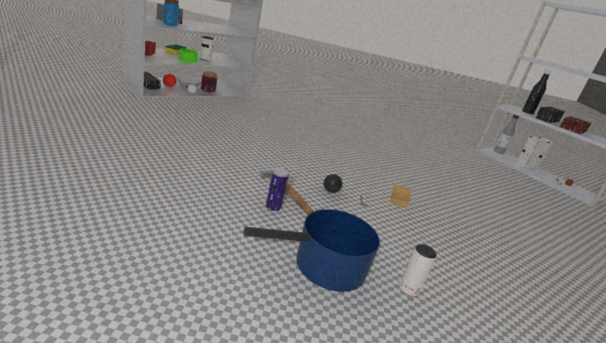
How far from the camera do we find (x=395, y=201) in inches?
56.53

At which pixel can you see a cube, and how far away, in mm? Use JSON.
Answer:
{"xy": [400, 195], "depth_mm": 1423}

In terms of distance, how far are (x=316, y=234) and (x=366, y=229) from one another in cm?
14.6

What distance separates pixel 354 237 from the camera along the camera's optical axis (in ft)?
3.596

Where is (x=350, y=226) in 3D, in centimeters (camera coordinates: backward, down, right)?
(-109.4, 15.7, 13.4)

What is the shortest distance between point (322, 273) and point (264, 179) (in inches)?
21.07

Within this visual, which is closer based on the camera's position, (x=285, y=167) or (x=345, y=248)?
(x=345, y=248)

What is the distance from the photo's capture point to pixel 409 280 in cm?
99.2

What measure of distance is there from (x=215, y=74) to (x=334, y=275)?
152.0 centimetres

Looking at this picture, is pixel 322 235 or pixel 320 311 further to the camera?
pixel 322 235

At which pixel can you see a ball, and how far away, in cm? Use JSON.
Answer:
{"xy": [332, 183], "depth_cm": 137.2}

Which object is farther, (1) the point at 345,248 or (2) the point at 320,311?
(1) the point at 345,248

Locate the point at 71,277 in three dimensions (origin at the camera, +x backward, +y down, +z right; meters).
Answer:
(-0.808, 0.231, -0.500)

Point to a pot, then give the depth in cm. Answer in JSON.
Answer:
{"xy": [335, 238], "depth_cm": 112.1}

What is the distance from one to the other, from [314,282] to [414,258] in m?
0.258

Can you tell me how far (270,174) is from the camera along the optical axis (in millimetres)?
1402

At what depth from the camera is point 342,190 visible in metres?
1.448

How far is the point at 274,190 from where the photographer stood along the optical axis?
3.872ft

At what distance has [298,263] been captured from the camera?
39.79 inches

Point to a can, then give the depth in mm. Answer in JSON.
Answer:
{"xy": [417, 269], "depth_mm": 971}

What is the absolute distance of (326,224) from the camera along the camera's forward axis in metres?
1.100
